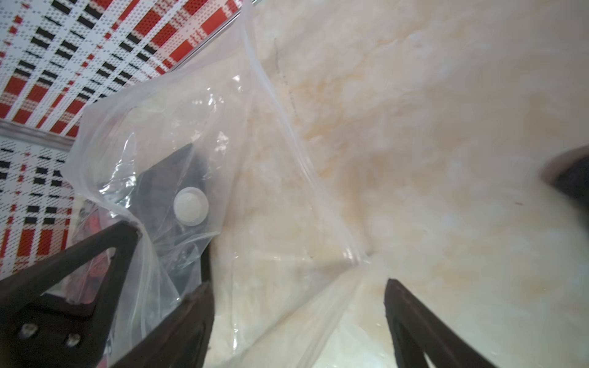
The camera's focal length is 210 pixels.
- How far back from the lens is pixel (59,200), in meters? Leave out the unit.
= 0.633
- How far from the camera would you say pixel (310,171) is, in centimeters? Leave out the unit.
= 25.5
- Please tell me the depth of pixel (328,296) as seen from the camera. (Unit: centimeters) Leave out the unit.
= 21.6
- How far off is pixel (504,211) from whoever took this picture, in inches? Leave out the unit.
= 6.5
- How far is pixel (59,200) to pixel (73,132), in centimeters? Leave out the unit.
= 20.9
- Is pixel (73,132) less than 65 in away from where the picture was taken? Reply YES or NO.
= YES
